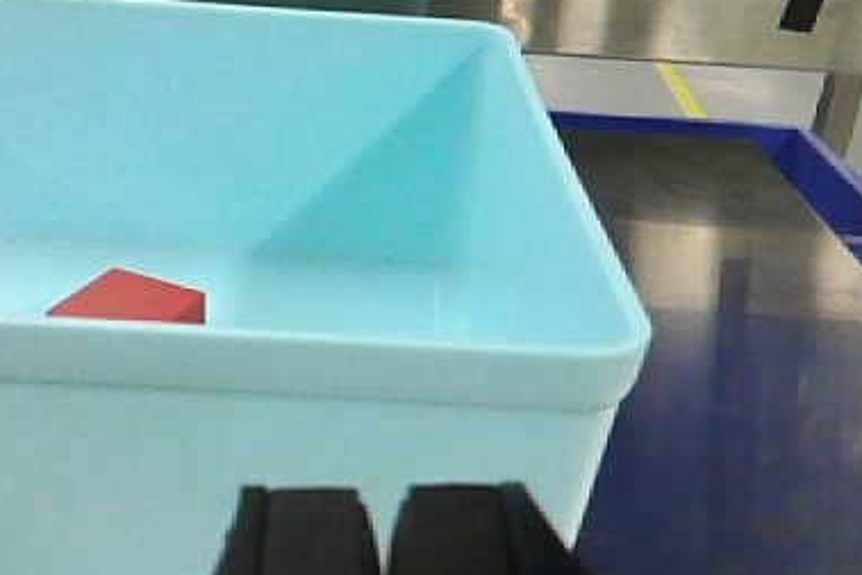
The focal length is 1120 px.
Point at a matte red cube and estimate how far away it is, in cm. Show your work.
Pixel: (128, 296)
Opposite edges: (74, 292), (206, 299)
Span in pixels = sqrt((206 - 74)**2 + (299 - 292)**2) = 132 px
Actual span ~ 3.9 cm
Depth = focal length * actual span / span in pixels = 1120 * 3.9 / 132 = 33.1 cm
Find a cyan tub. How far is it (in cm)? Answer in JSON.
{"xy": [335, 353], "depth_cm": 22.1}
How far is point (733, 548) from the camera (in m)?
0.325
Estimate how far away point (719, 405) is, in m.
0.392
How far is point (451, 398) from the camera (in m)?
0.227
